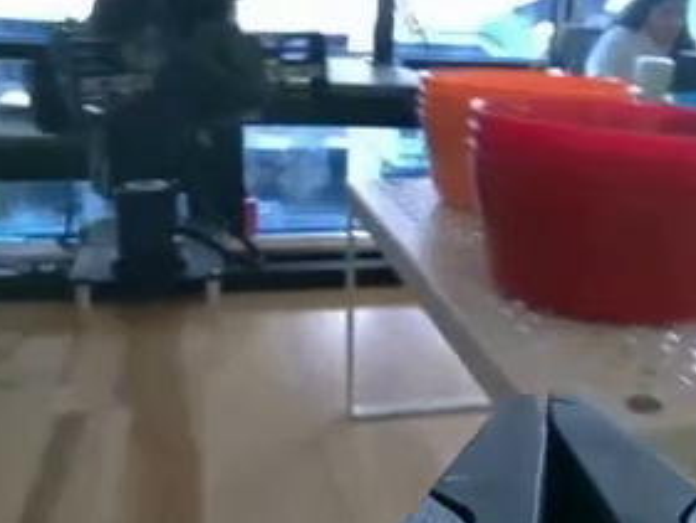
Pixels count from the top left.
Question: camera to the surface at (580, 38) longer than camera to the surface at (380, 442)?
Answer: yes

Question: what's the gap in depth from the surface at (543, 216) to the surface at (179, 296)
Answer: 0.499 m

Question: Quick one: depth of the surface at (546, 311)?
Answer: 0.269 m

